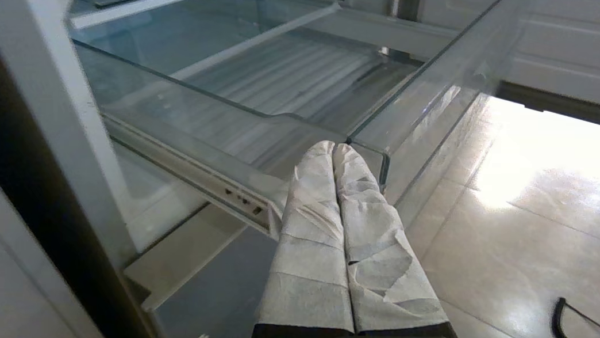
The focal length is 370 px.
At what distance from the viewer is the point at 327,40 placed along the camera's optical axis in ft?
2.092

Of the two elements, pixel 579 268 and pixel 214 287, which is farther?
pixel 579 268

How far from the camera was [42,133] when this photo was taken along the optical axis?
0.251m

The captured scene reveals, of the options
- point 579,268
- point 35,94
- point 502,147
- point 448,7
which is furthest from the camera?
point 502,147

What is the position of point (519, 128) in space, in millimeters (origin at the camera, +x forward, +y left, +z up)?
(1729, -979, 183)

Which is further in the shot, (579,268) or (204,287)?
(579,268)

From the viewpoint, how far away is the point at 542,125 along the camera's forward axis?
172.3 cm

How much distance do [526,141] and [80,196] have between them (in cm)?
178.3

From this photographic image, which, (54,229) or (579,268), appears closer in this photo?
(54,229)

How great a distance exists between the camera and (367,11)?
2.084 feet

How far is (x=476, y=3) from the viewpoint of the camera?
1.752 ft

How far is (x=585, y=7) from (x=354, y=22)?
303mm

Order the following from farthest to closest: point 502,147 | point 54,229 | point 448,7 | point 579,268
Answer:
1. point 502,147
2. point 579,268
3. point 448,7
4. point 54,229

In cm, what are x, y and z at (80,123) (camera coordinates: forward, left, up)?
(27.1, 15.7, 3.2)

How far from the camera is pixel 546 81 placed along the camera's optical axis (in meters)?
0.541

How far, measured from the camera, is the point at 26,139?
25.8 cm

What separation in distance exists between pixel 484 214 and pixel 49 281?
139.9 centimetres

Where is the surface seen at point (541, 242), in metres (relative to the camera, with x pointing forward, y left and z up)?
(1.313, -0.823, -0.250)

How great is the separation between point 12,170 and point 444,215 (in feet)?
4.441

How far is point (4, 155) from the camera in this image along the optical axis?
0.900 feet

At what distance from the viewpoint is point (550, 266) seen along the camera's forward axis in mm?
1242

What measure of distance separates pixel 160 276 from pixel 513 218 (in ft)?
4.492

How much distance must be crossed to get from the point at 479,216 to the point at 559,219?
0.281 m
